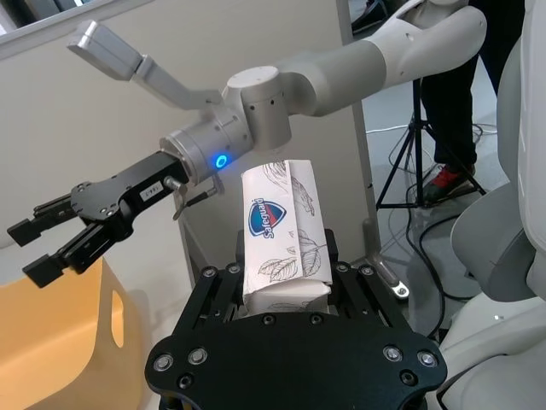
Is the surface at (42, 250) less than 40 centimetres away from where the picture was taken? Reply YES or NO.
NO

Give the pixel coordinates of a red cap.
Not in view

